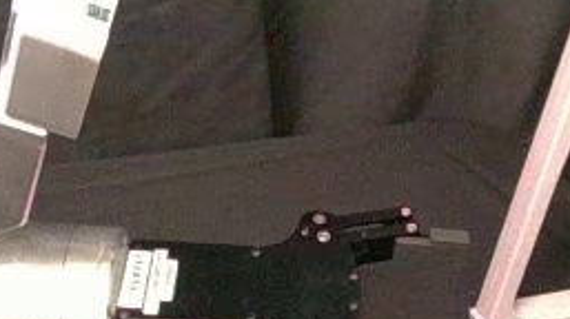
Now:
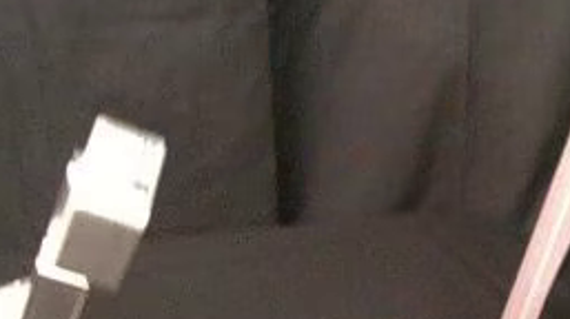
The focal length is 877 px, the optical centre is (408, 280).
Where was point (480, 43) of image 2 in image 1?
out of view
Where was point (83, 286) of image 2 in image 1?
[40, 136]
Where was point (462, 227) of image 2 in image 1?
[465, 135]
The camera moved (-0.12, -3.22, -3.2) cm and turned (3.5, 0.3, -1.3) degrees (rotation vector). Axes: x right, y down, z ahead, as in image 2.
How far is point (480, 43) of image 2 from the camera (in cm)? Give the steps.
In image 1: out of view, so can't triangulate
Depth by eye ≈ 79.6 cm
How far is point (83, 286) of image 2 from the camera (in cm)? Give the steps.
In image 1: (40, 136)
Lens distortion: small
Corrected for the turn = (40, 136) rotated by (-3.5, -0.3, 1.3) degrees = (40, 182)
Disparity in y = 182 − 286 = -104 px
Pixels from centre = 182 − 280 = -98 px
Depth = (focal length × move down − pixels from centre × move ahead) ÷ disparity = (877 × (-3.22) − (-98) × (-3.2)) ÷ (-104) = (-2823.94 − 313.6) ÷ (-104) = -3137.54 ÷ (-104) = 30.2 cm
